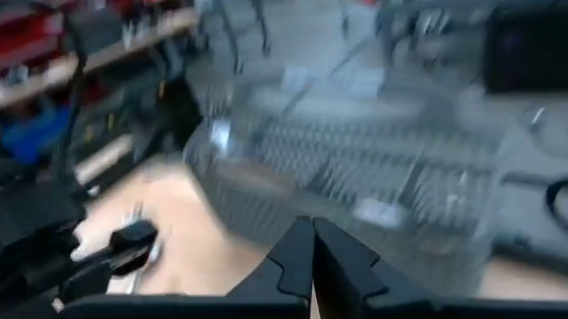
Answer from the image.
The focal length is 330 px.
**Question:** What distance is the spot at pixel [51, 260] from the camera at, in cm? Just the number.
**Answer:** 22.2

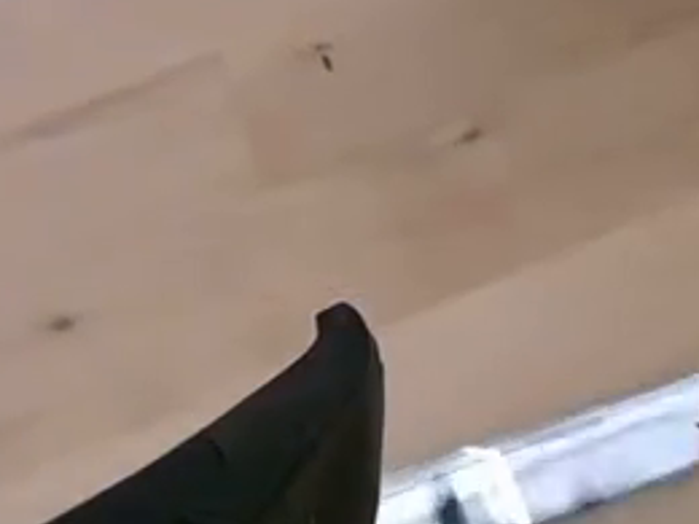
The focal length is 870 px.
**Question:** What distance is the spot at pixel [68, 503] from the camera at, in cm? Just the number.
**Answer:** 20.4

